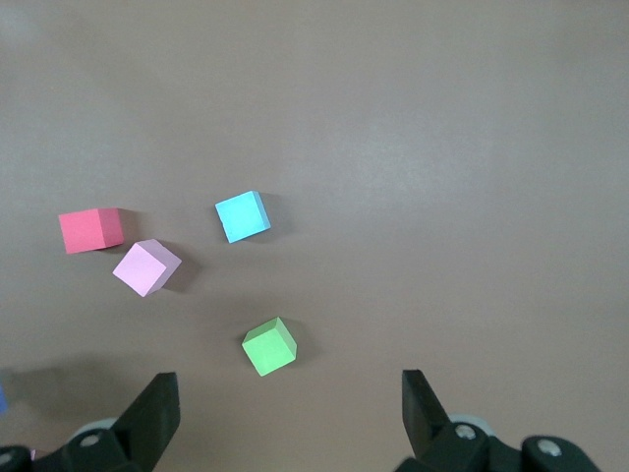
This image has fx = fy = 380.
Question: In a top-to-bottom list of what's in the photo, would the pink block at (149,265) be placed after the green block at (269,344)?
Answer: No

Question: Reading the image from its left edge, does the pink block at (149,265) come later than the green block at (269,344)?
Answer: No

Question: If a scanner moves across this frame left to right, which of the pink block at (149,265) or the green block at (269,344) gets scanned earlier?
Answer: The pink block

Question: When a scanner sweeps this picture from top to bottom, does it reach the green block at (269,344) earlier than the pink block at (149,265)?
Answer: No

